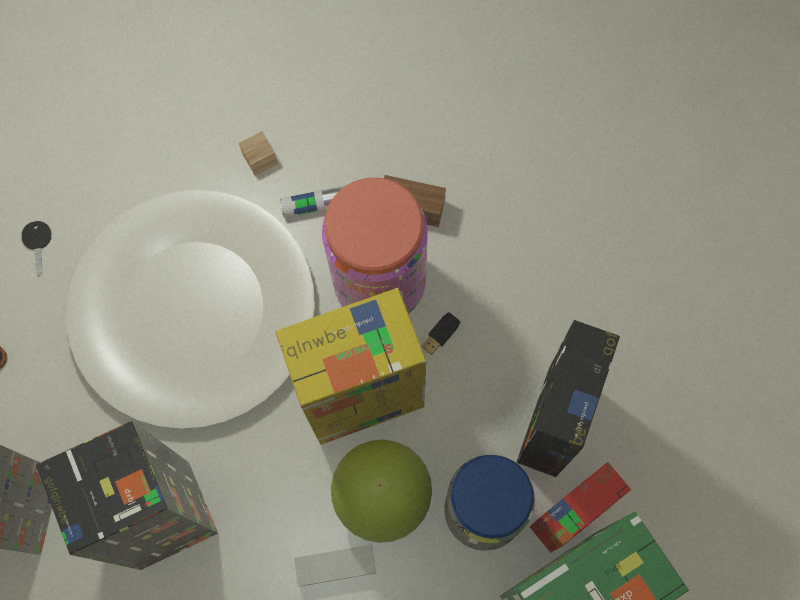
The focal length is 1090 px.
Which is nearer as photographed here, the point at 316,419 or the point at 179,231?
the point at 316,419

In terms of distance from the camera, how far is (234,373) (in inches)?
37.96

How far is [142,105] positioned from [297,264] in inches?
8.97

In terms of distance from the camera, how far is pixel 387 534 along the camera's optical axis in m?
0.874

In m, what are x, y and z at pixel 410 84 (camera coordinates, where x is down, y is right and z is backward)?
(-0.208, 0.010, -1.052)

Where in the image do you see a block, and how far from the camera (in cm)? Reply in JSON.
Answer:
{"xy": [335, 565], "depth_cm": 91.1}

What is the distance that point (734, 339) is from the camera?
97.5 cm

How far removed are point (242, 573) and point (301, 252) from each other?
28.5cm

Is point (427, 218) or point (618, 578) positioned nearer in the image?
point (618, 578)

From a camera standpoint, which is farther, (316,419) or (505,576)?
(505,576)

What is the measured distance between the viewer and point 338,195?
2.814 ft

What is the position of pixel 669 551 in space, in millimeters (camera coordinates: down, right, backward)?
(213, 228, -923)

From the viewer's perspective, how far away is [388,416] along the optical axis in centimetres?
94.0

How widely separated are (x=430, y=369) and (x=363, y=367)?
186mm

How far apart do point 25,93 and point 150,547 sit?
47.5cm

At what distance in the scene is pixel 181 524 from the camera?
815 millimetres

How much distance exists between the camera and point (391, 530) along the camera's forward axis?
871mm

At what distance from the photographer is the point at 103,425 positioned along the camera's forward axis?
960 mm

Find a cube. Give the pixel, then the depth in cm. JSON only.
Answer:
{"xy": [258, 153], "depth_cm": 100.6}
